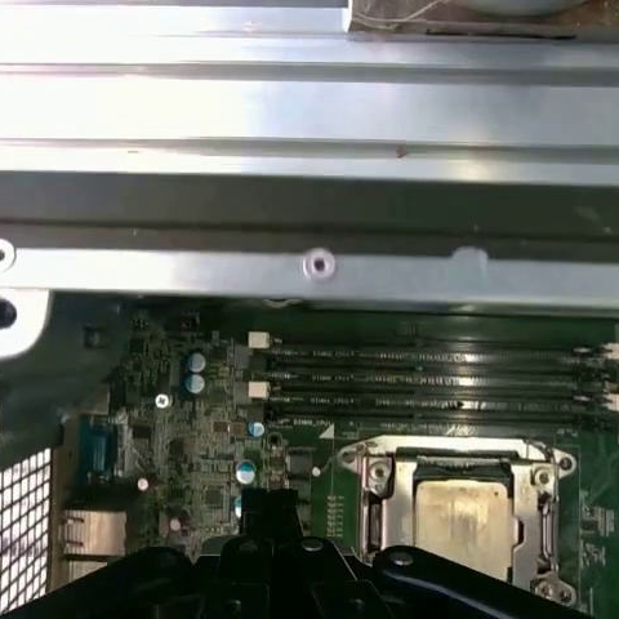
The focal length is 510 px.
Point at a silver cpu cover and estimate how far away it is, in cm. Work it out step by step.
Position in the image: (475, 502)
Endpoints: (360, 514), (556, 522)
Apparent span = √((556 − 360)² + (522 − 514)²) = 196 px
Actual span ≈ 8.2 cm
Distance = focal length × actual span / apparent span = 510 × 8.2 / 196 = 21.3 cm
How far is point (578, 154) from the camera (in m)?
0.255
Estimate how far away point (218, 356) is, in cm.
22.6
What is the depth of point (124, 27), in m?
0.258
